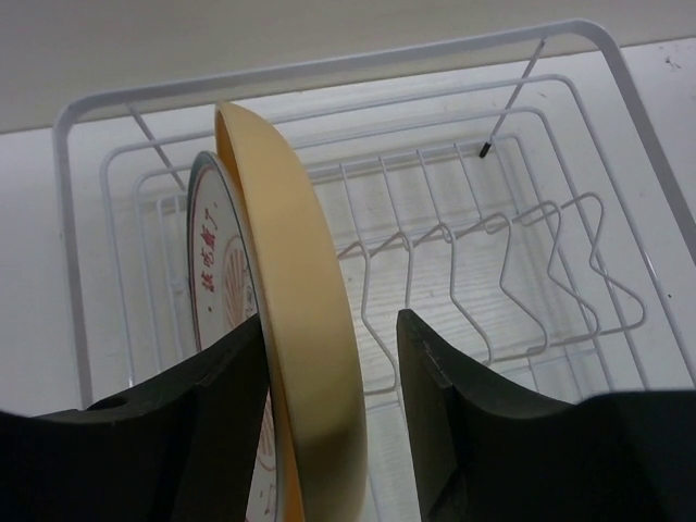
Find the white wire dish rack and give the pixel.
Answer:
[327, 71]

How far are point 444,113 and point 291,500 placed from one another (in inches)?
12.77

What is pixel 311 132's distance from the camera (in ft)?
1.14

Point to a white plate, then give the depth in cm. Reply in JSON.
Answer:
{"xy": [218, 272], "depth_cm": 22.1}

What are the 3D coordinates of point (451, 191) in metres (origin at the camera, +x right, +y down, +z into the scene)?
(0.081, -0.057, 0.342)

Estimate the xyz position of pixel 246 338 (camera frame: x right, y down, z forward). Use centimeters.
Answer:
(-2.8, 2.0, 11.5)

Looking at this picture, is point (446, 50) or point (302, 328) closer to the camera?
point (302, 328)

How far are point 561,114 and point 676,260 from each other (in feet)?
0.50

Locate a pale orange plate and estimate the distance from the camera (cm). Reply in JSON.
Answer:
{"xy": [299, 272], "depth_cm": 11.0}

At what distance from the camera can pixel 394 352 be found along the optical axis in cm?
30.8

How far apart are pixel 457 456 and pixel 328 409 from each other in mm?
47

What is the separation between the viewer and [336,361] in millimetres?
108

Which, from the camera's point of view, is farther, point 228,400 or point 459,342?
point 459,342

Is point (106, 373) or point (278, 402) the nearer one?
point (278, 402)

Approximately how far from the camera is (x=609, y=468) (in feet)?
0.11

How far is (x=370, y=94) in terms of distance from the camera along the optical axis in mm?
359

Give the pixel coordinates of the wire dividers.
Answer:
[479, 283]

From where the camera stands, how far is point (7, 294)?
0.981ft

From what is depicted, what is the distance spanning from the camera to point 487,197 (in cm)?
34.3

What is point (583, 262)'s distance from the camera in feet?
1.10

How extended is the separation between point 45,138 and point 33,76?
59 mm
